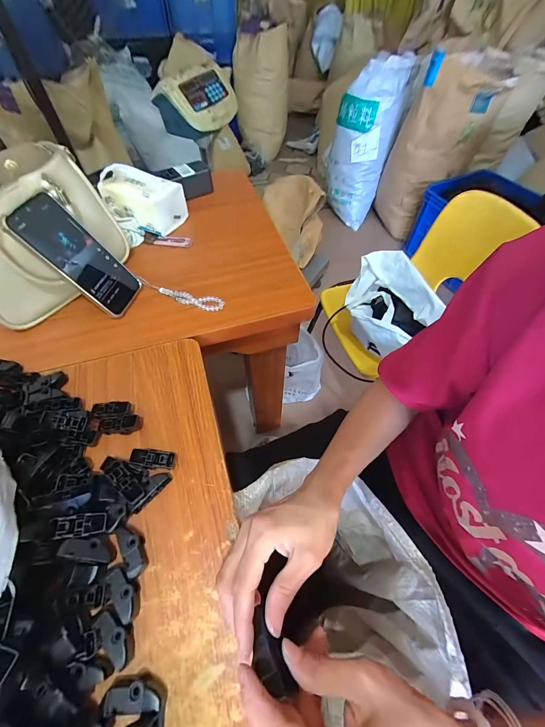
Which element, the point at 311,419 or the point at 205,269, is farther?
the point at 311,419

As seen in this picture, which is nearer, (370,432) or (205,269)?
(370,432)

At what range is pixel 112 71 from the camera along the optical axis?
1.323m

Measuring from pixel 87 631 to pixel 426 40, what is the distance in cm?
239.2

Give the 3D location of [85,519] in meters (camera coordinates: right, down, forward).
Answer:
(-0.177, 0.148, 0.274)

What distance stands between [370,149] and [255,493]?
4.942 feet

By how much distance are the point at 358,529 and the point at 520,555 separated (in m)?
0.239

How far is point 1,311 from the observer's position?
0.401 m

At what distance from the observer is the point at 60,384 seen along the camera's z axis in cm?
37.5

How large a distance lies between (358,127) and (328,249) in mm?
514

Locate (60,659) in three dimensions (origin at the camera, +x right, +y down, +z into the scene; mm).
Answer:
(-165, 231, 226)

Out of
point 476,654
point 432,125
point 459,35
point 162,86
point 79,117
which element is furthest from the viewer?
point 459,35

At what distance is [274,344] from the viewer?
21.54 inches

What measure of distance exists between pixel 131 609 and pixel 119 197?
0.613 metres

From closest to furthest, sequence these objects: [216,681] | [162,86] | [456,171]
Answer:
[216,681], [162,86], [456,171]

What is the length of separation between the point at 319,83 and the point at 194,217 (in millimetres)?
2084

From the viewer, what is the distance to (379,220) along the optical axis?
4.819 feet

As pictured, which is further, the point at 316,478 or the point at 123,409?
the point at 123,409

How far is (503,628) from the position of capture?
1.029ft

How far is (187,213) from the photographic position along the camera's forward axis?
1.918 ft

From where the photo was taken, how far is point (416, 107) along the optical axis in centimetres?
105.2

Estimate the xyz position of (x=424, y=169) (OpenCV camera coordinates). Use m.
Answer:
(0.652, -0.831, 1.240)

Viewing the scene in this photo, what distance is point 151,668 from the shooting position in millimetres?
242
